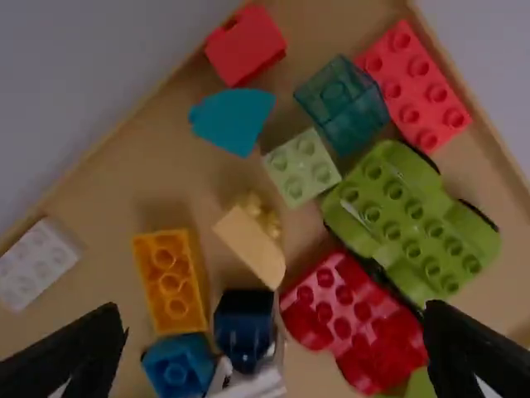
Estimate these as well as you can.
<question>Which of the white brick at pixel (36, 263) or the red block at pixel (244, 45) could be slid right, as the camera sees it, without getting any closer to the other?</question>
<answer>The red block.</answer>
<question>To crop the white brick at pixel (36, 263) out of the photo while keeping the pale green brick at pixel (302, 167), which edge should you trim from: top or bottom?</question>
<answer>Bottom.</answer>
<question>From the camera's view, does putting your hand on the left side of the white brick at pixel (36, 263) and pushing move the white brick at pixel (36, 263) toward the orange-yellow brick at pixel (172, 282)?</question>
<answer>Yes.</answer>
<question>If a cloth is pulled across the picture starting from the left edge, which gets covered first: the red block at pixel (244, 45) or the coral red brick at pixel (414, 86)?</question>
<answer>The red block.</answer>
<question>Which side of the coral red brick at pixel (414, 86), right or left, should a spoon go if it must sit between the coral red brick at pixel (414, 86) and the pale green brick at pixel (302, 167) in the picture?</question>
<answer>Left.</answer>
